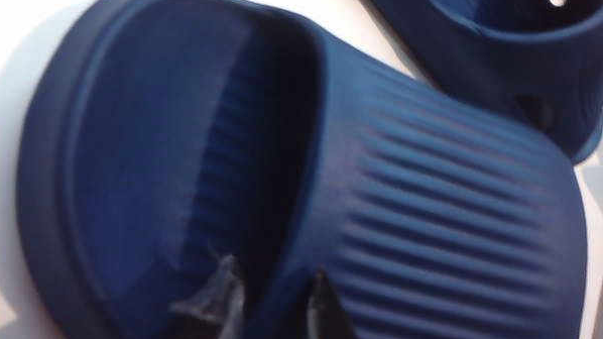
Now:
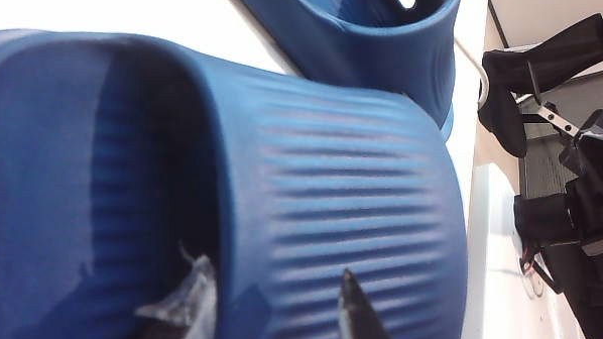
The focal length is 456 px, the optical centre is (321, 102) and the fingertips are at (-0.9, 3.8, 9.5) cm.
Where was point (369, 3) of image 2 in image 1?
[512, 3]
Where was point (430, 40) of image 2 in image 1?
[580, 48]
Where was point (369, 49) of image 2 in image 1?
[508, 55]
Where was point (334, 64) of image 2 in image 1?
[467, 69]
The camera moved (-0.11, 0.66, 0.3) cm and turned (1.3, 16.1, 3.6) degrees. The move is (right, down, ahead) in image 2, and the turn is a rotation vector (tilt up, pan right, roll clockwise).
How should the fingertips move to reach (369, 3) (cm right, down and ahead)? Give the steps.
Match in image 1: (512, 3)
Lens distortion: small, but there's too little parallax to triangulate reliably
Estimated depth ≈ 29.5 cm
Right of the camera = (x - centre x) * depth / focal length = (369 - 321) * 29.5 / 456 = 3.1 cm
Down from the camera = (y - centre y) * depth / focal length = (3 - 102) * 29.5 / 456 = -6.4 cm
Offset = (right, down, depth) - fingertips = (3.1, -6.4, 29.5) - (-0.9, 3.8, 9.5) = (4.0, -10.2, 20.0) cm
Between the fingers? no
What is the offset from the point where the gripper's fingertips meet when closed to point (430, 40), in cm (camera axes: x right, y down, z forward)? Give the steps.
Match in image 1: (580, 48)
Lens distortion: small
With the camera's turn undone = (580, 48) rotated by (-1.3, -16.1, -3.6) degrees = (427, 53)
Parallax in y = 53 - 40 = 13 px
Pixels from centre = 53 - 102 = -49 px
Depth = (focal length * move down - pixels from centre * move ahead) / parallax = (456 * 0.66 - (-49) * 0.3) / 13 = (300.96 - (-14.7)) / 13 = 315.66 / 13 = 24.3 cm
Right of the camera = (x - centre x) * depth / focal length = (430 - 321) * 24.3 / 456 = 5.8 cm
Down from the camera = (y - centre y) * depth / focal length = (40 - 102) * 24.3 / 456 = -3.3 cm
Offset = (right, down, depth) - fingertips = (5.8, -3.3, 24.3) - (-0.9, 3.8, 9.5) = (6.7, -7.1, 14.8) cm
Between the fingers? no
